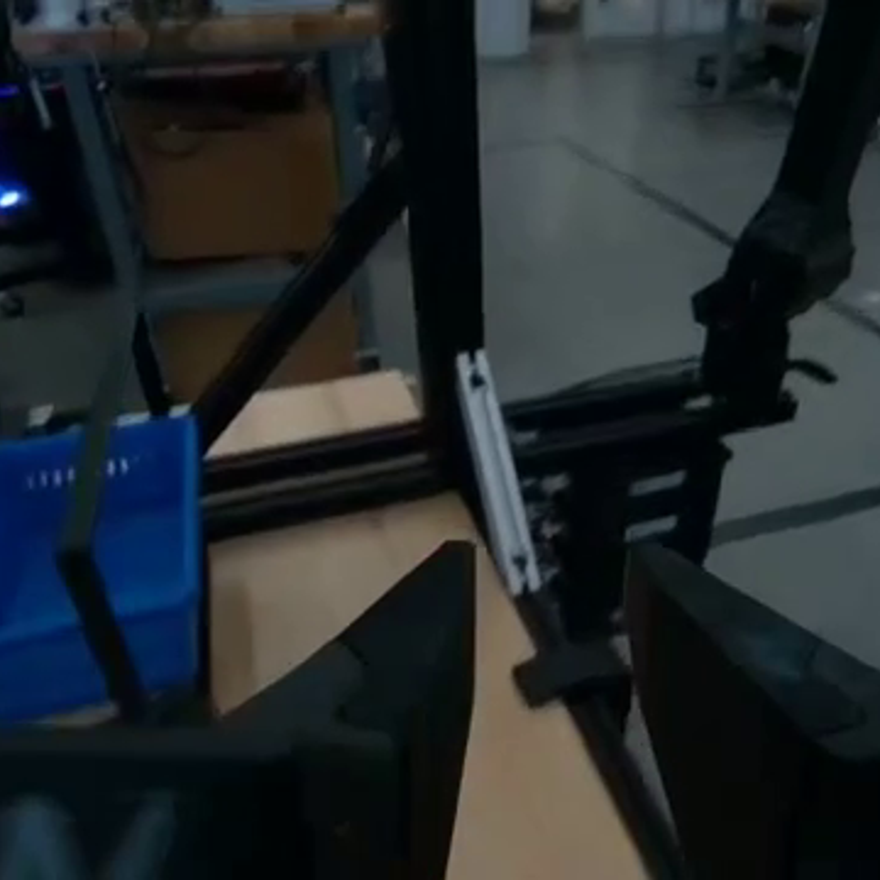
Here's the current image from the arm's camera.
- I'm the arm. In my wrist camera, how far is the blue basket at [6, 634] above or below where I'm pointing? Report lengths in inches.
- In the gripper frame, the blue basket's up/down displacement from the approach line is 4.9 inches down.
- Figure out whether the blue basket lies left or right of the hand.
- In the photo, the blue basket is found to the left of the gripper.
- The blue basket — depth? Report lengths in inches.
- The camera sees the blue basket at a depth of 12.6 inches.
